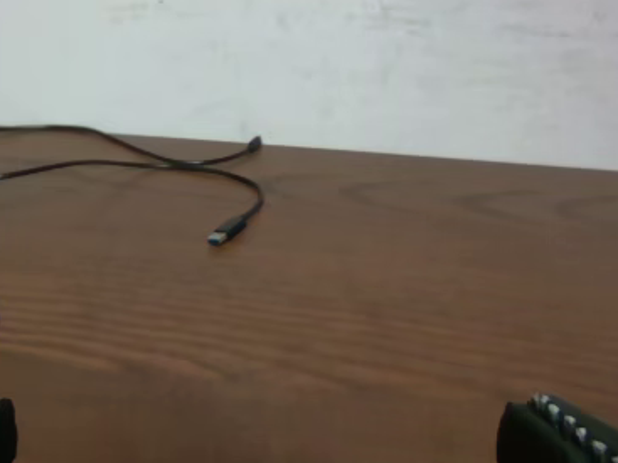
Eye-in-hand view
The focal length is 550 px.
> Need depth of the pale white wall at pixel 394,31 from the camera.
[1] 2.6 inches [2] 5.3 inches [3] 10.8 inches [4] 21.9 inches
[4]
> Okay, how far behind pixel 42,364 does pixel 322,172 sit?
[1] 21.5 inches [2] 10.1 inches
[2]
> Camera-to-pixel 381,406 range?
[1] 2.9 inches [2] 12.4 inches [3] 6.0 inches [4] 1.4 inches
[2]
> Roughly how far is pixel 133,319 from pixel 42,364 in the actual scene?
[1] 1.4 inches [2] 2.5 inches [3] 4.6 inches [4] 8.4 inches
[2]
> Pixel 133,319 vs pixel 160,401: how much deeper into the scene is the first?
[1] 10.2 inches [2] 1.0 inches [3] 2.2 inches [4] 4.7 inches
[3]
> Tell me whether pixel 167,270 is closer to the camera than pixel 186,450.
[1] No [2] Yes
[1]
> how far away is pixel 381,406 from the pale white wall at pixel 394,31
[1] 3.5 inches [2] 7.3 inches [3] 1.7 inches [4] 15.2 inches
[4]
